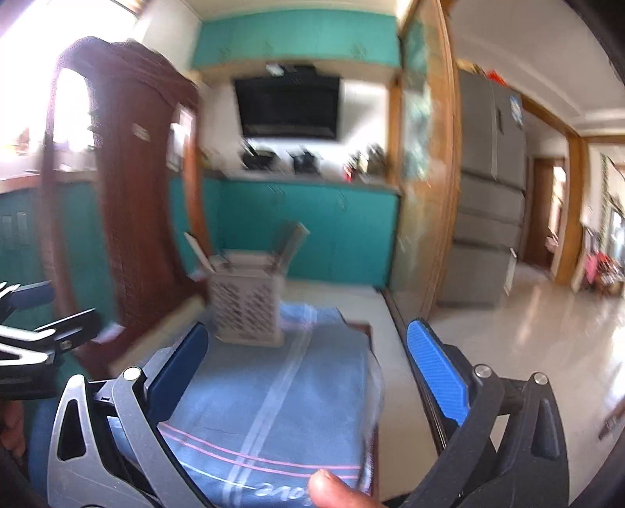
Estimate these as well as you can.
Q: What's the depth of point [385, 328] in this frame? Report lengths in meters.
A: From the viewpoint of this photo, point [385, 328] is 1.321 m away.
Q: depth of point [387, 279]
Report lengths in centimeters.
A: Point [387, 279] appears at a camera distance of 175.9 cm.
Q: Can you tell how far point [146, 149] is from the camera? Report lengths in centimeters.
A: The estimated depth of point [146, 149] from the camera is 34.6 cm.
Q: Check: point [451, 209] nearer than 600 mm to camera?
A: No
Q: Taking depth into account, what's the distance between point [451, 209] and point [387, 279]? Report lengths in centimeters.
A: The distance from point [451, 209] to point [387, 279] is 95.8 cm.
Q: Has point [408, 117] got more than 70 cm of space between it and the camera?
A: Yes
